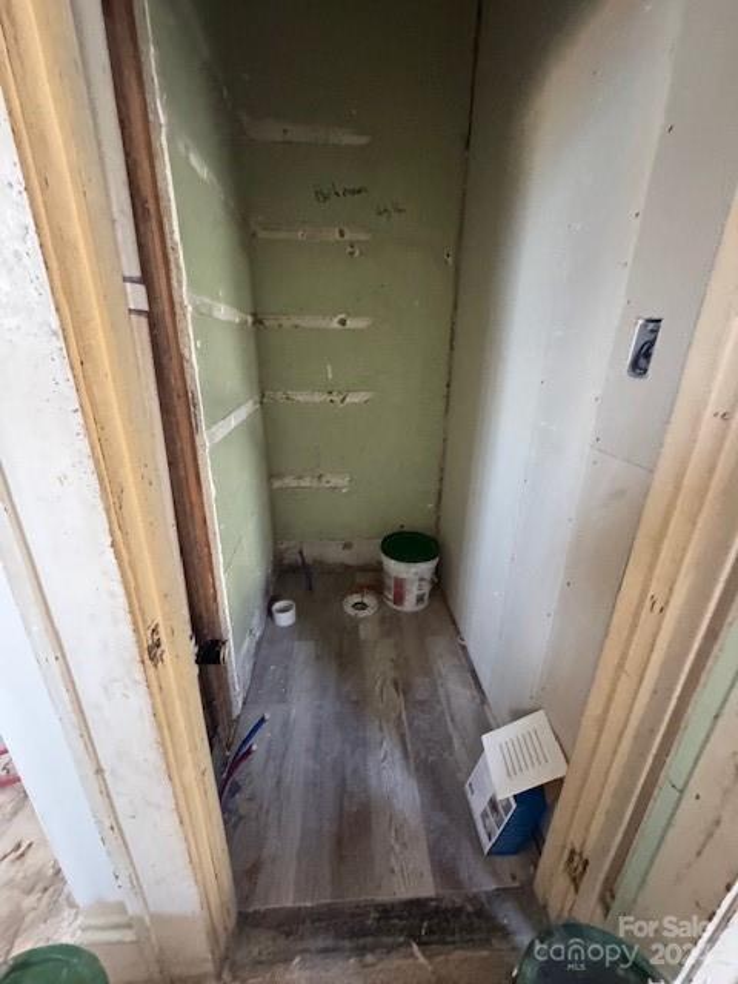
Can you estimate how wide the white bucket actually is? 0.6 feet
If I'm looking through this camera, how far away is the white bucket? 6.3 feet
